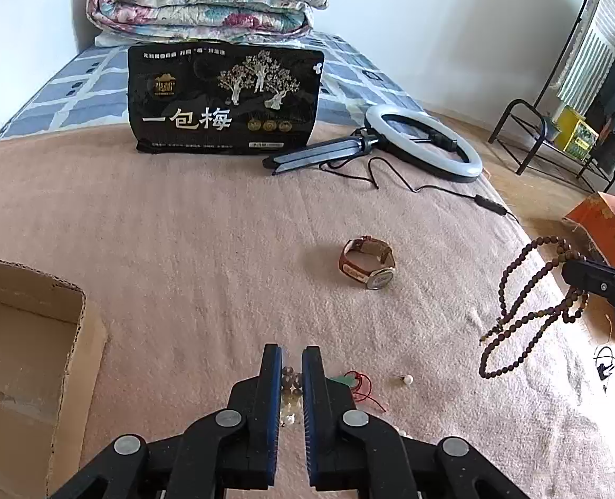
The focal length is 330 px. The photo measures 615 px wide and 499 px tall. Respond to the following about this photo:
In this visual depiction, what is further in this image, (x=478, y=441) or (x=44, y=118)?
(x=44, y=118)

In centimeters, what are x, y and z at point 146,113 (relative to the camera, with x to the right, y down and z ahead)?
(-19.3, -17.1, 34.0)

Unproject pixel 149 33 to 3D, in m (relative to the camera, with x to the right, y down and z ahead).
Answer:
(-0.465, -0.670, 0.743)

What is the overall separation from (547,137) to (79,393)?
2.251 m

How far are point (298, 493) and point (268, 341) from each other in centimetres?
12.6

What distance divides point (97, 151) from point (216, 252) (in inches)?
9.85

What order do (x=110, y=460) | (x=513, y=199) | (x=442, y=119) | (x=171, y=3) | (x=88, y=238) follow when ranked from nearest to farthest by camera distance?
(x=110, y=460) < (x=88, y=238) < (x=171, y=3) < (x=513, y=199) < (x=442, y=119)

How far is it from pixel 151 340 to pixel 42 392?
0.104m

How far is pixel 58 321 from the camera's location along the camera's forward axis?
20.6 cm

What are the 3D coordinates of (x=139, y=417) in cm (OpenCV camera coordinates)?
(-12.1, 12.1, 19.0)

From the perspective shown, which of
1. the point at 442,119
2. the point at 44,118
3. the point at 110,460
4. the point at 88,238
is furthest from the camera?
the point at 442,119

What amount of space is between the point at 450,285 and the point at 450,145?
1.269 ft

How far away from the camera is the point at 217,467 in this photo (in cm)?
5.9

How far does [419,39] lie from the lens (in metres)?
1.407

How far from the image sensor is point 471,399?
0.857 feet

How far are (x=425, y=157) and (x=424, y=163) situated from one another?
0.010m

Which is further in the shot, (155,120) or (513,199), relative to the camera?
(513,199)

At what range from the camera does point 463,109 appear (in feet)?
5.852

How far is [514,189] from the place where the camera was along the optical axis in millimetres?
1397

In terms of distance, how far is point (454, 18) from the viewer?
130.3 cm

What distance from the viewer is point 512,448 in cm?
23.3

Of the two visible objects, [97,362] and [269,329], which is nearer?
[97,362]

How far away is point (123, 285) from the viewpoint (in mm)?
256
